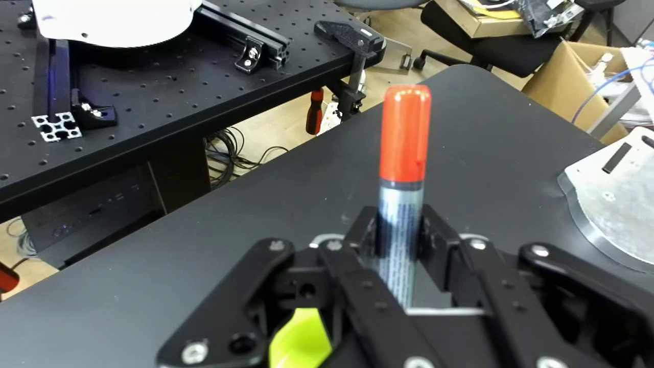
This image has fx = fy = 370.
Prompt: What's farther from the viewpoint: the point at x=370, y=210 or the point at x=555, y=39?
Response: the point at x=555, y=39

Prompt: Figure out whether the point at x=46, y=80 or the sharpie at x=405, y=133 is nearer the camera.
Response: the sharpie at x=405, y=133

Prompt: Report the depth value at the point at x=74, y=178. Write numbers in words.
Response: fourteen inches

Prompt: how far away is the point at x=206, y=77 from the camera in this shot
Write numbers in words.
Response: eighteen inches

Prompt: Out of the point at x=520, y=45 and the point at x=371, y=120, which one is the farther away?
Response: the point at x=520, y=45

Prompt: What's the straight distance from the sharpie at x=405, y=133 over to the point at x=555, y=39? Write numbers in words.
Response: sixty-six inches

